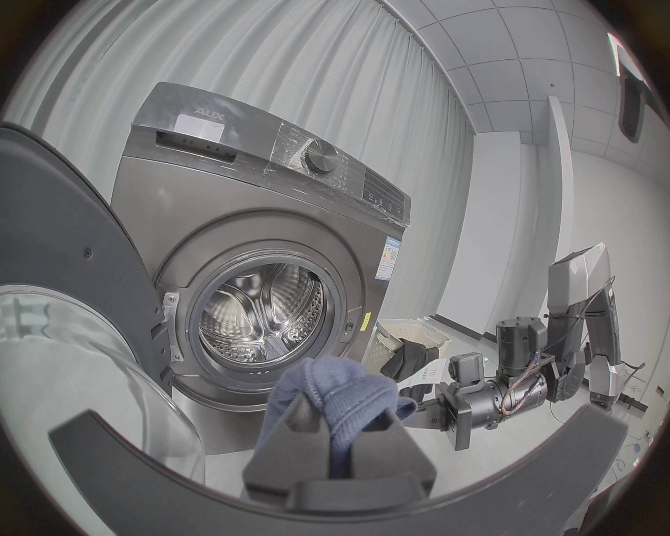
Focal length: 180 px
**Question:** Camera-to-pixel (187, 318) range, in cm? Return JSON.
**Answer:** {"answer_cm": 23.8}

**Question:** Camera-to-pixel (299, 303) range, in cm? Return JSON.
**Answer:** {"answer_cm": 59.3}

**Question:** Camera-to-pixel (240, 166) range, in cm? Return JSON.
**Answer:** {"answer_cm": 22.4}

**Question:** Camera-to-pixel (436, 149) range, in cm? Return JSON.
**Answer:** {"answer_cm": 140.0}

